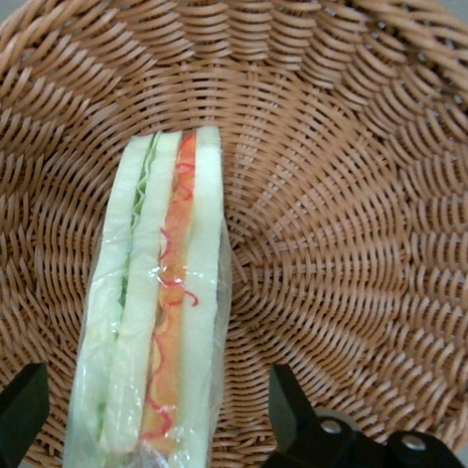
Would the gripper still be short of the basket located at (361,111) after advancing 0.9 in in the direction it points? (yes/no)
yes
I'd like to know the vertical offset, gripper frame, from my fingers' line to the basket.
Target offset 4.5 in up.
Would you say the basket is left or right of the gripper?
Right, as far as I can tell.
